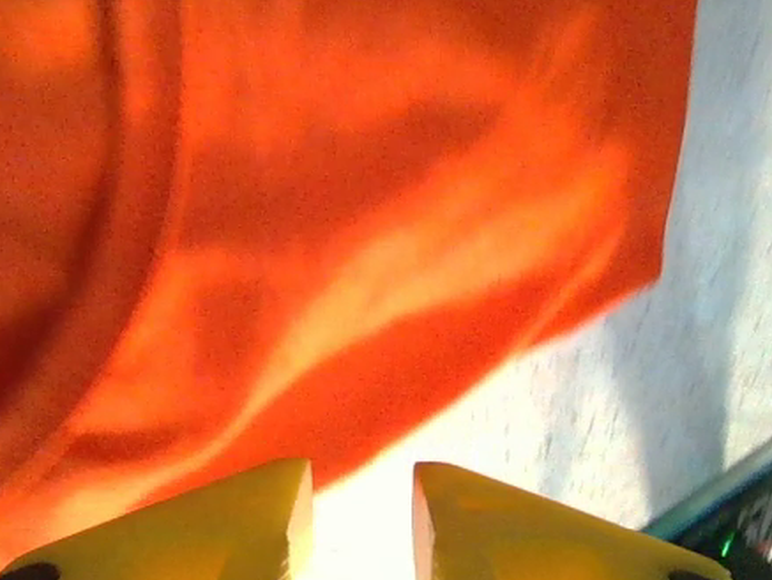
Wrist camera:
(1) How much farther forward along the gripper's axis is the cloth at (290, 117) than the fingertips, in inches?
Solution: around 3.9 in
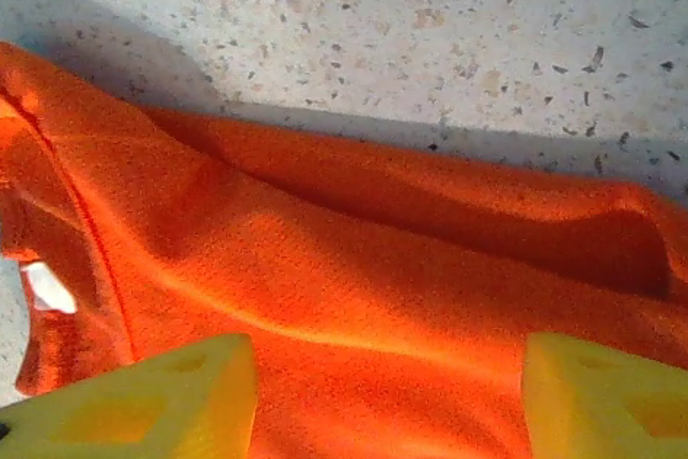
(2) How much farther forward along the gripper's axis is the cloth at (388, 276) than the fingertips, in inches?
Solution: around 1.2 in
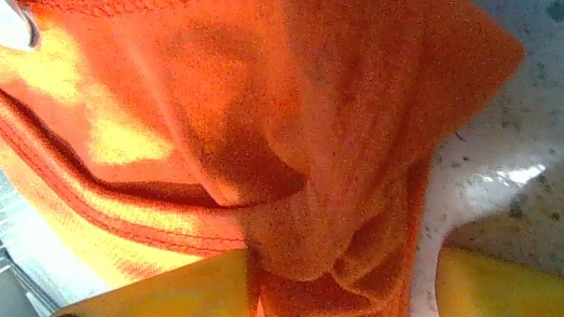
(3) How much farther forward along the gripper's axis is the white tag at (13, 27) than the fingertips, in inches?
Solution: around 0.8 in
